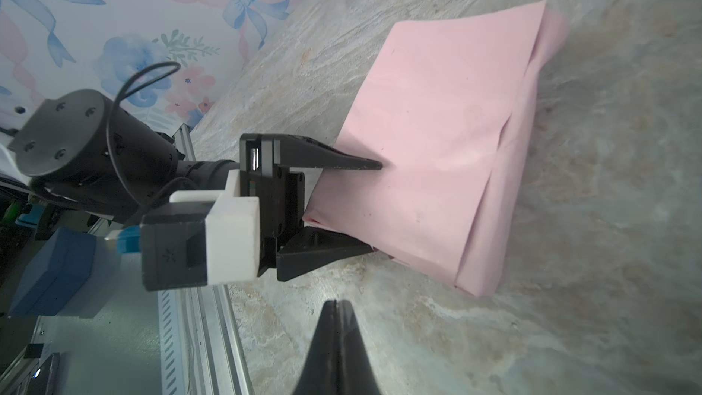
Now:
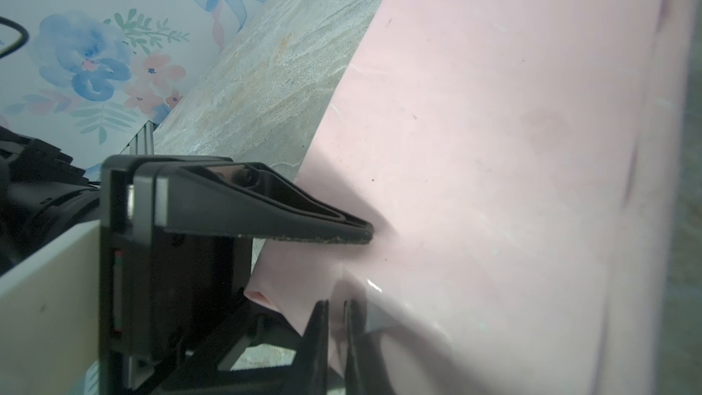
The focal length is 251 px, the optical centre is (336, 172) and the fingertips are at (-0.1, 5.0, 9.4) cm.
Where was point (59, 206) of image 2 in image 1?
[198, 169]
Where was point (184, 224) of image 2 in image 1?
[288, 162]
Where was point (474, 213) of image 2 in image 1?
[435, 160]
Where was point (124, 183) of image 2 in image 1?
[251, 148]
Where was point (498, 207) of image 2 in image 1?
[446, 154]
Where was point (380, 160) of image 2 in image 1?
[386, 136]
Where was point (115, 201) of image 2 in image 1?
[247, 157]
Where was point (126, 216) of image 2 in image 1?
[252, 165]
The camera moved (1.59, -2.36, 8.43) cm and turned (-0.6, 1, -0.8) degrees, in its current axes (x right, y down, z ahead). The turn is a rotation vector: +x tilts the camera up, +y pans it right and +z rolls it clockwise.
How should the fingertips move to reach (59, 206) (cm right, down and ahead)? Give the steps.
In image 1: (198, 169)
Lens distortion: small
With the camera's turn undone = (198, 169) rotated by (0.6, -1, 0.8) degrees = (192, 164)
Shift in x = 192 − 59 = 133 px
Pixels from centre = 192 − 336 = -144 px
Depth = (focal length × move right − pixels from centre × move ahead) ÷ shift = (251 × 1.59 − (-144) × 8.43) ÷ 133 = (399.09 − (-1213.92)) ÷ 133 = 1613.01 ÷ 133 = 12.1 cm
Right of the camera = (x − centre x) × depth ÷ focal length = (59 − 336) × 12.1 ÷ 251 = -13.4 cm
Down from the camera = (y − centre y) × depth ÷ focal length = (206 − 172) × 12.1 ÷ 251 = 1.6 cm
Offset = (right, down, depth) − fingertips = (-13.4, 1.6, 12.1) − (-0.1, 5.0, 9.4) = (-13.3, -3.4, 2.7) cm
Is that point where the fingertips would close? no
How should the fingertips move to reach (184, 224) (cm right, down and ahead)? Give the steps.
In image 1: (288, 162)
Lens distortion: small
With the camera's turn undone = (288, 162) rotated by (0.6, -1, 0.8) degrees = (284, 159)
Shift in x = 284 − 184 = 100 px
Pixels from centre = 284 − 336 = -52 px
Depth = (focal length × move right − pixels from centre × move ahead) ÷ shift = (251 × 1.59 − (-52) × 8.43) ÷ 100 = (399.09 − (-438.36)) ÷ 100 = 837.45 ÷ 100 = 8.4 cm
Right of the camera ≈ -5.0 cm
Down from the camera ≈ 1.6 cm
Offset = (right, down, depth) − fingertips = (-5.0, 1.6, 8.4) − (-0.1, 5.0, 9.4) = (-4.9, -3.4, -1.0) cm
Is that point where the fingertips would close? no
